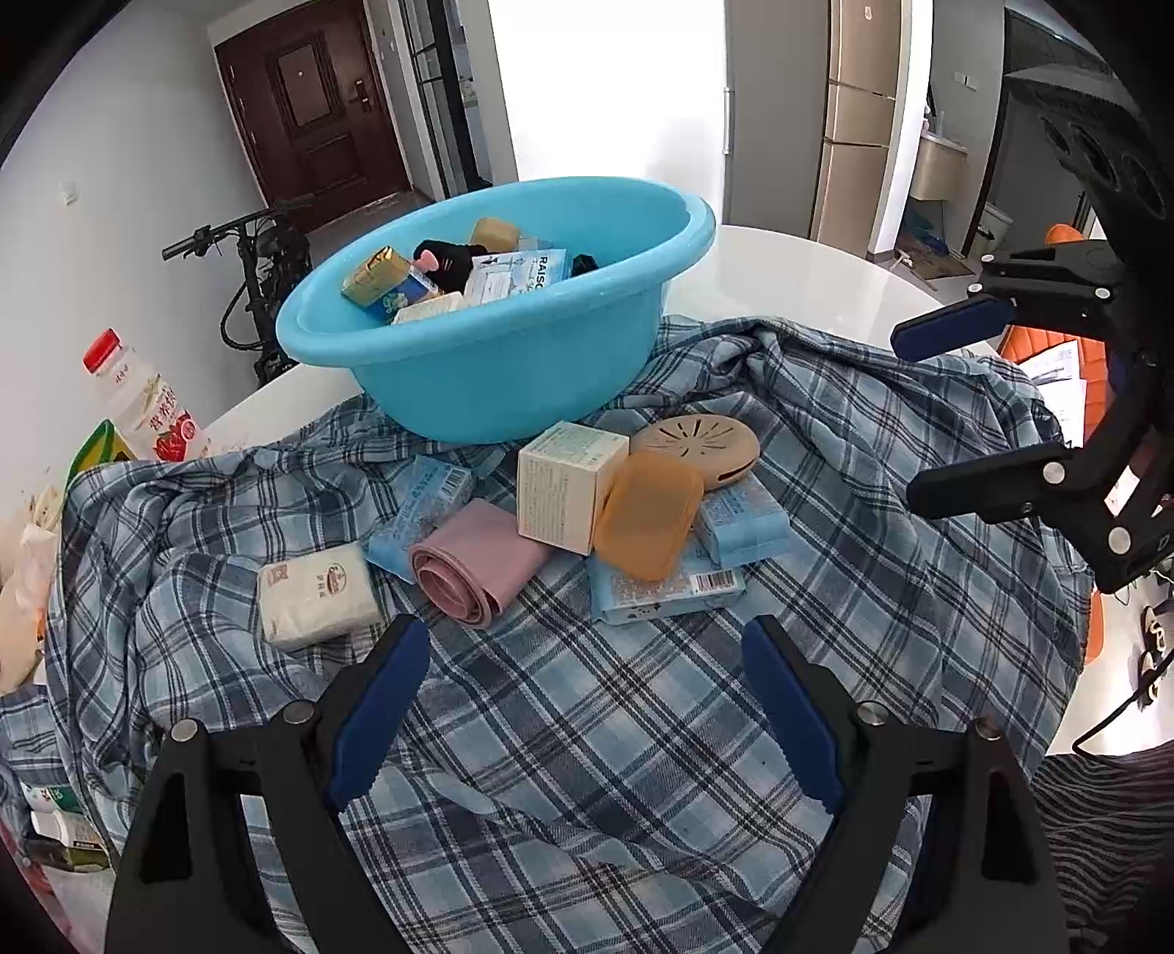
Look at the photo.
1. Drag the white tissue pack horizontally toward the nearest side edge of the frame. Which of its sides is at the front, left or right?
left
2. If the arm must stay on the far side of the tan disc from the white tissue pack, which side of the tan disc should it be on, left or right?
right
